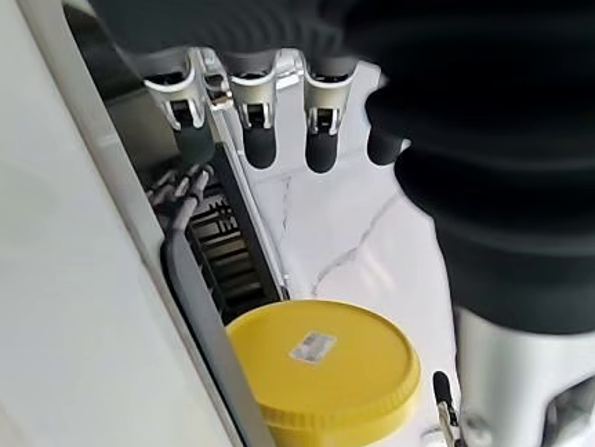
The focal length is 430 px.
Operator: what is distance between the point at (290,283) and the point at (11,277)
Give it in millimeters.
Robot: About 627 millimeters, straight-line.
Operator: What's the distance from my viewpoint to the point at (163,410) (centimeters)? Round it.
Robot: 14 centimeters from the camera.
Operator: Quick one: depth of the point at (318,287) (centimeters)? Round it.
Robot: Approximately 72 centimeters.
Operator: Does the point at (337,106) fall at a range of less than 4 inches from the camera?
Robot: nope
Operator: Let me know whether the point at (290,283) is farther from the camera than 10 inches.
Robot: yep
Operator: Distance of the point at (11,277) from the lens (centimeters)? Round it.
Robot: 10 centimeters from the camera.
